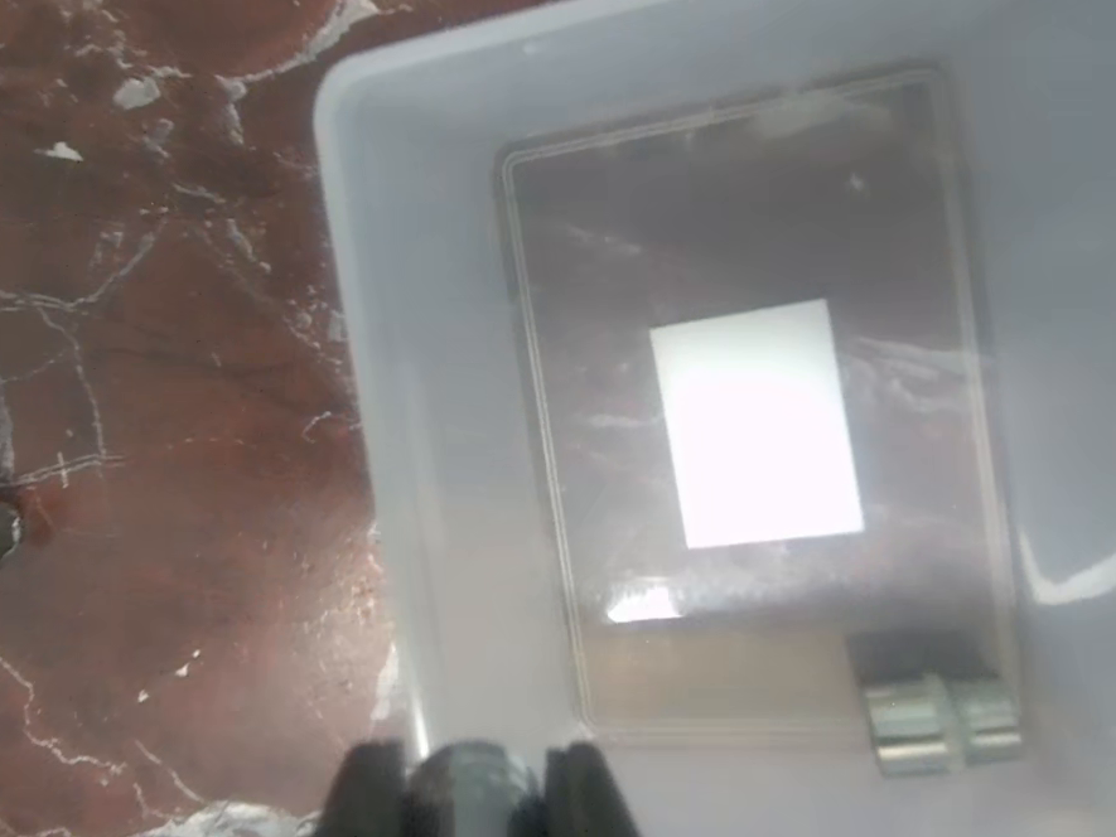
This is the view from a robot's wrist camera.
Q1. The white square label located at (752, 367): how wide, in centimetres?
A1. In reality, the white square label located at (752, 367) is 3.6 centimeters wide.

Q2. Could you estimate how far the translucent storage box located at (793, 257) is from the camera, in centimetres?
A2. The depth of the translucent storage box located at (793, 257) is 17.4 centimeters.

